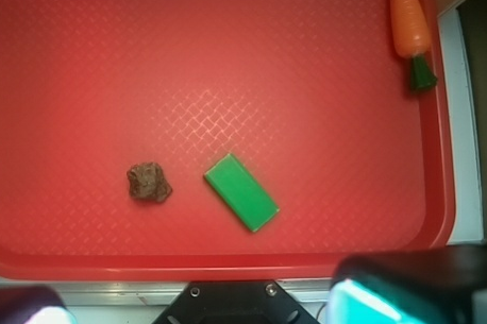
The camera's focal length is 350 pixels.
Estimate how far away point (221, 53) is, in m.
0.321
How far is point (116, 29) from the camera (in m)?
0.320
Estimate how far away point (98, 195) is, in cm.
31.0
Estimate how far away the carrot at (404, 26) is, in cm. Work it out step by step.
True size ≈ 3.0 cm
Opposite edges: (392, 28), (425, 23)
Apparent size = √((425 − 392)² + (28 − 23)²) = 33 px
Distance = focal length × true size ÷ apparent size = 350 × 3.0 ÷ 33 = 31.8 cm
